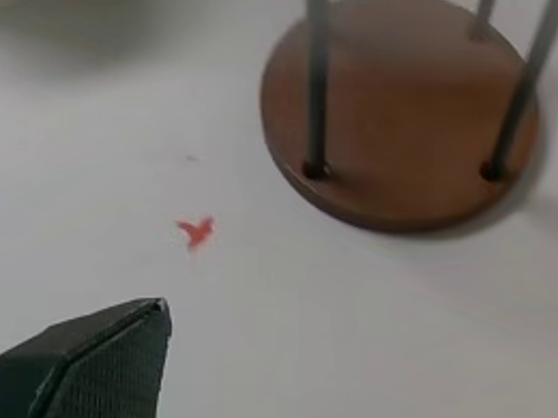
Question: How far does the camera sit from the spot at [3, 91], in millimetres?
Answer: 324 millimetres.

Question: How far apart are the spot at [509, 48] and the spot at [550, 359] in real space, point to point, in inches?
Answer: 5.0 inches.

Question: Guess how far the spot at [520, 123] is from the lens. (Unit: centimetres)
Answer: 30.4 centimetres.

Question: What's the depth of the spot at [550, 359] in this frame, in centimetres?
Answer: 27.4 centimetres.

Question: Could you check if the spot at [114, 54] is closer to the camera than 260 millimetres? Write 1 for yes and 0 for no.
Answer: 0

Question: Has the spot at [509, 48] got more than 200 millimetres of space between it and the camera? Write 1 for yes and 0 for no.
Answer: 1

